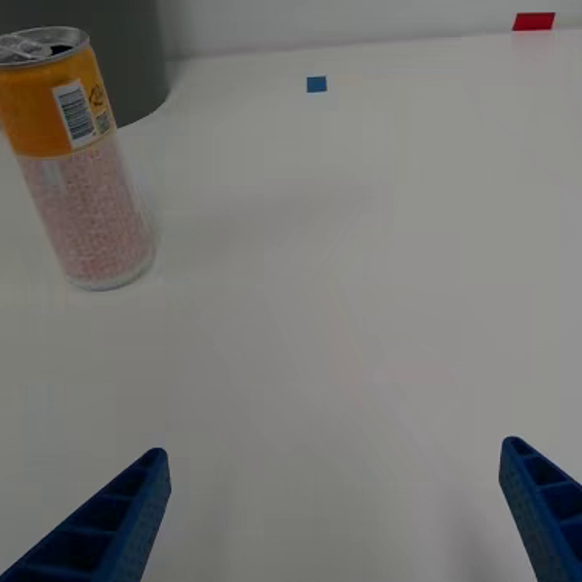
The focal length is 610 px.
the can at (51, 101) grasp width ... 1.9 inches
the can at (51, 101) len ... 5.5 inches
